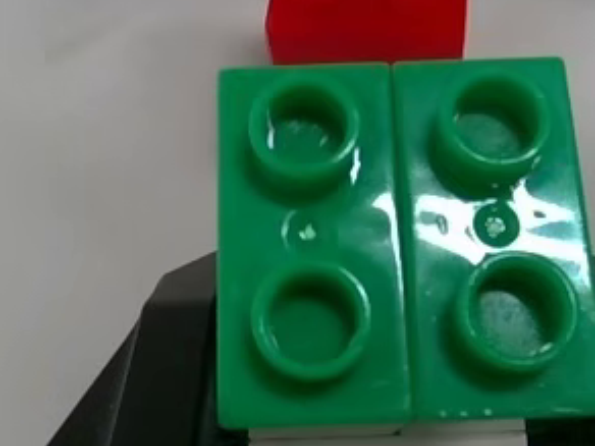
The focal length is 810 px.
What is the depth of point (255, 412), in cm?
6.8
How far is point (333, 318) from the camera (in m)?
0.071
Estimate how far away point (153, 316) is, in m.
0.082
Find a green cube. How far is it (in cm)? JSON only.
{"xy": [312, 361], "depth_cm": 7.0}
